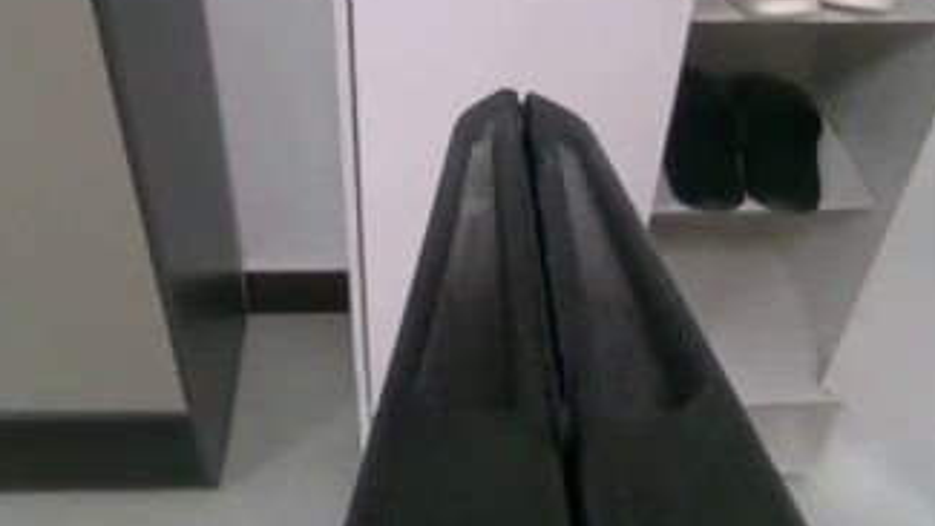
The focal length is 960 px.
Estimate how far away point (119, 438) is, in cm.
95.2
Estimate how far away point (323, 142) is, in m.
1.045
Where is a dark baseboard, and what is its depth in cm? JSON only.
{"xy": [280, 291], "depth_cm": 116.5}
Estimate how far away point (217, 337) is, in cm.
100.0
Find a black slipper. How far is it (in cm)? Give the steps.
Location: (778, 113)
Opposite edges: (740, 143), (818, 143)
Apparent span = 818 − 740 = 78 px
Real span ≈ 7.2 cm
Depth = focal length × real span / apparent span = 960 × 7.2 / 78 = 88.6 cm
